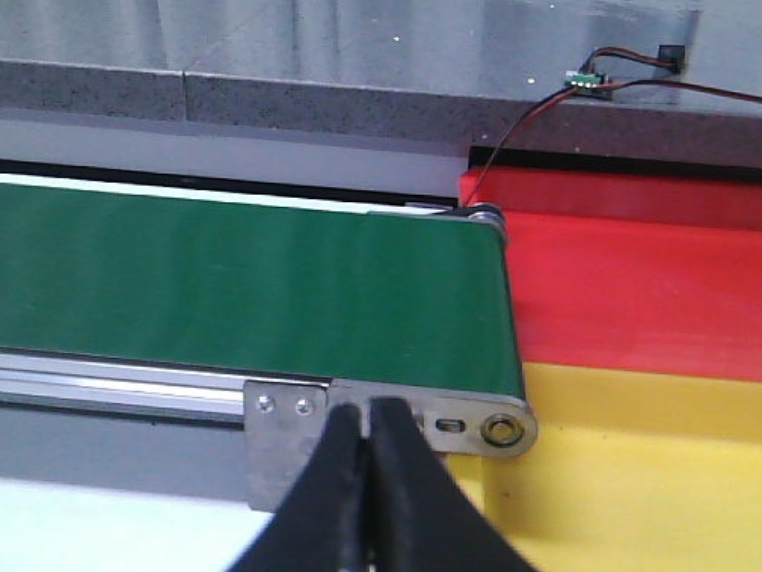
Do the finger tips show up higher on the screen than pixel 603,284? No.
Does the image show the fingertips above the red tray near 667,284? No.
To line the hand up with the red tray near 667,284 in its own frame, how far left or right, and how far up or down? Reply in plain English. It's 20.0 centimetres right and 12.2 centimetres down.
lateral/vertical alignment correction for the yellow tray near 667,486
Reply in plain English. Translate 13.4 centimetres right and 14.6 centimetres down.
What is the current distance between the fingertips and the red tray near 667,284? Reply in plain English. Close to 43.6 centimetres.
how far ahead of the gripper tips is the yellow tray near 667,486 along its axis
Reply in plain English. Approximately 18.5 centimetres.
